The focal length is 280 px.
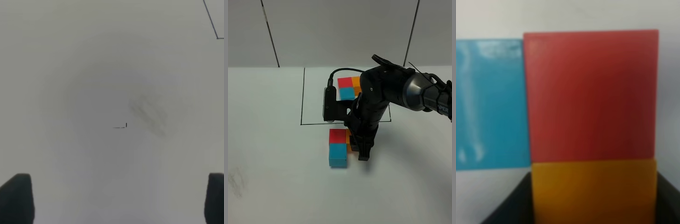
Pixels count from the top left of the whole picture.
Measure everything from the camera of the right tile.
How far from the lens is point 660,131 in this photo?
16.5 cm

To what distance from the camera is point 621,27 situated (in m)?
0.155

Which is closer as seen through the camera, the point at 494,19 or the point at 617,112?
the point at 617,112

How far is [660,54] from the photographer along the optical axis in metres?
0.157

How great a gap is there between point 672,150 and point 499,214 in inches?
4.26

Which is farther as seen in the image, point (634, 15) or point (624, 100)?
point (634, 15)

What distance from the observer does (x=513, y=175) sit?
160mm

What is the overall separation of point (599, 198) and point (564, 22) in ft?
0.306

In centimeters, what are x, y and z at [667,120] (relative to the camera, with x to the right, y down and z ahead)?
(5.8, 0.5, 16.4)

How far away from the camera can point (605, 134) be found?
10.5 centimetres

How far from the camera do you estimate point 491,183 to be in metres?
0.107

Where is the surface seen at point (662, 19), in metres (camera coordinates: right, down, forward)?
(0.051, -0.051, 0.154)

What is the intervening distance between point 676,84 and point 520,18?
0.094 meters

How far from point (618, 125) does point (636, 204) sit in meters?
0.033

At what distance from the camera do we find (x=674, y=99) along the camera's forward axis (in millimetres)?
162

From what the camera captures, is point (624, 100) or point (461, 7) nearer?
point (624, 100)

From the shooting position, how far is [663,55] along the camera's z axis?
157mm
